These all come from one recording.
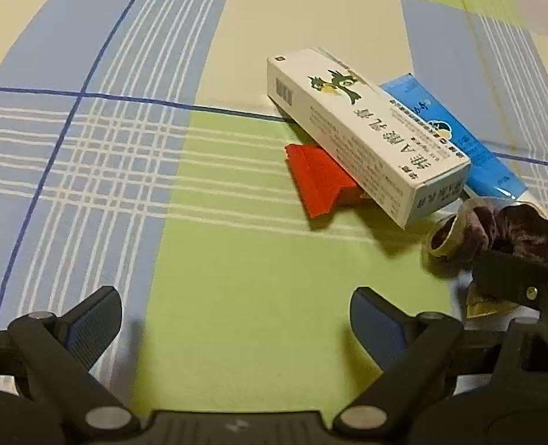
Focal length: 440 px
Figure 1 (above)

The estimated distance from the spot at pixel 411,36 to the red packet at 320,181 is 18.3 centimeters.
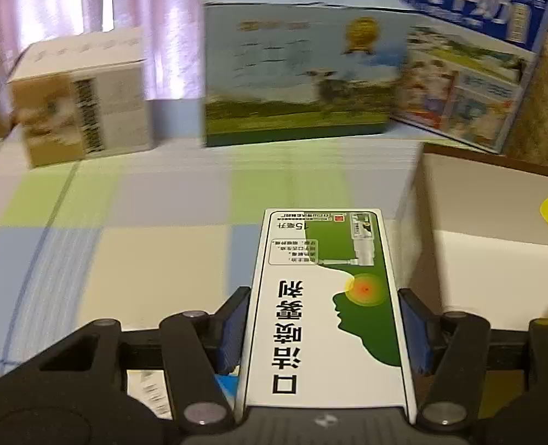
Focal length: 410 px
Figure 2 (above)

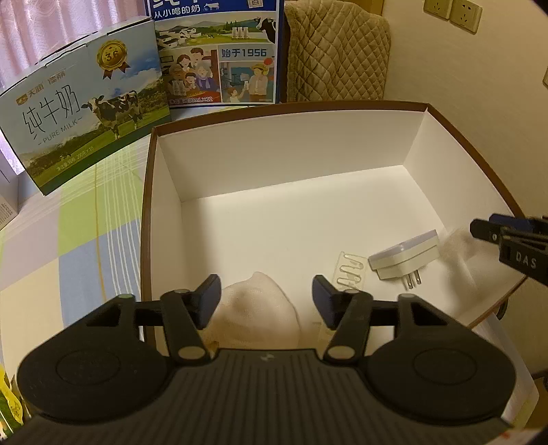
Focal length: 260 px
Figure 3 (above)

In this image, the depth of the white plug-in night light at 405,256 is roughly 20.9 centimeters.
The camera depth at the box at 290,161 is 30.6 centimeters.
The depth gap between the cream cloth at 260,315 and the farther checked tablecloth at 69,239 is 7.1 centimeters.
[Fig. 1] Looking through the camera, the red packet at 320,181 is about 21.7 centimeters away.
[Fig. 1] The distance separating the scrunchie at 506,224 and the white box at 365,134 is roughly 8.5 centimeters.
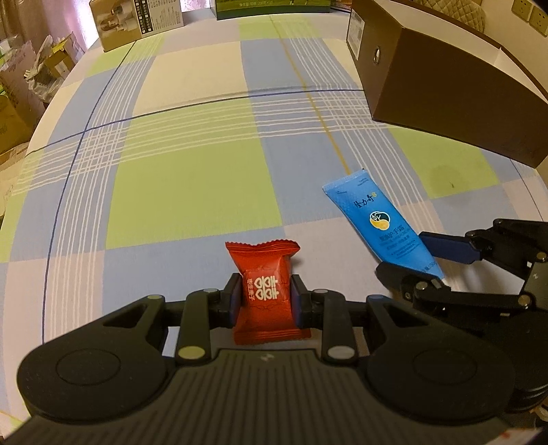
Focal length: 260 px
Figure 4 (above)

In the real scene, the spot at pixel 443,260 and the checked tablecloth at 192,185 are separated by 22.8 centimeters, point to point.
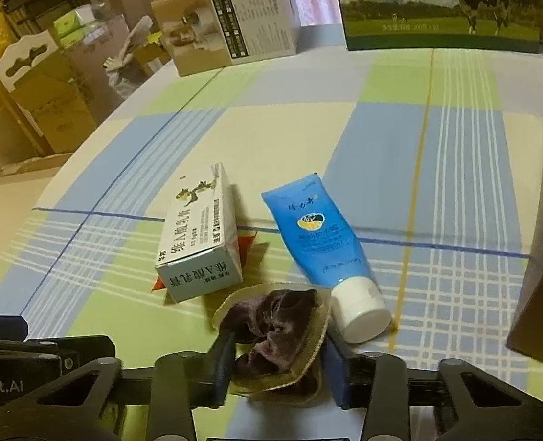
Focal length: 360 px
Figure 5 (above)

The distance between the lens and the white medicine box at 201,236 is 19.0 centimeters.
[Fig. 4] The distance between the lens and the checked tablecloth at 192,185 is 21.4 centimeters.
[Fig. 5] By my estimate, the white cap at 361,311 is 16.6 centimeters from the camera.
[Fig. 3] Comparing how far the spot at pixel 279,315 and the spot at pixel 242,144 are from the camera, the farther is the spot at pixel 242,144.
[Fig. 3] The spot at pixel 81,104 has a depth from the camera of 27.9 centimeters.
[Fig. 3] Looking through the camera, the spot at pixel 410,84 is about 62.8 centimeters away.
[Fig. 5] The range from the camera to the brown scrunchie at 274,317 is 15.8 centimeters.
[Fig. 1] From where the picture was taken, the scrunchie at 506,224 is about 19.4 centimeters away.
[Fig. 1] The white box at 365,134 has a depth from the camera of 19.3 centimeters.
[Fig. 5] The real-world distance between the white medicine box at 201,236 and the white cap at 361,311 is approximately 9.0 centimeters.
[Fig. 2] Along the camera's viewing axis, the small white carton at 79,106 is 46.0 centimeters out.
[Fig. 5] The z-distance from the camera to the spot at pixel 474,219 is 21.8 centimeters.
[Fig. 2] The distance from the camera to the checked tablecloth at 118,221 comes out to 44.8 centimeters.
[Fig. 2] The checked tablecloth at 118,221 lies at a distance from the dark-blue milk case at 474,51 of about 53.3 centimeters.
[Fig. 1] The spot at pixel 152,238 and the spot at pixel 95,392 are 14.4 centimeters apart.
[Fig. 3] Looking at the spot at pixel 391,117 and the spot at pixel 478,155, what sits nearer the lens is the spot at pixel 478,155.
